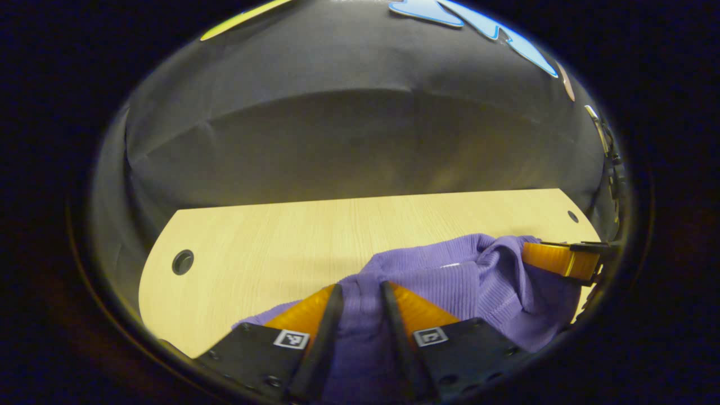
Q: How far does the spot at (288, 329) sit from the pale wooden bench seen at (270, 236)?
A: 16.9 centimetres.
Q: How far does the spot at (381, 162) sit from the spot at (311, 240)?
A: 15.6 centimetres.
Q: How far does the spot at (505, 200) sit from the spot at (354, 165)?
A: 32.7 centimetres.
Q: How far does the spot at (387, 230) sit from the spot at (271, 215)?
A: 17.1 centimetres.
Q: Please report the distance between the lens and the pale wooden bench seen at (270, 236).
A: 21.0 centimetres.
